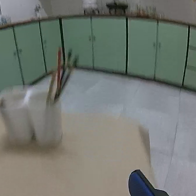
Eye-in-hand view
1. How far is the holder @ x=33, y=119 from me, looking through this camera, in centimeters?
~38.5 cm
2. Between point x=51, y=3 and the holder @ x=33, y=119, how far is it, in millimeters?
~3005 mm
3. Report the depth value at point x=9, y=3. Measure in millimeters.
~2031 mm
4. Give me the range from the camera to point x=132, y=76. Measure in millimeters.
~2262 mm
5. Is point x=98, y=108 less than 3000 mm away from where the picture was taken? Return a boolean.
true
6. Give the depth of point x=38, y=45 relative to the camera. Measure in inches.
~79.3 in
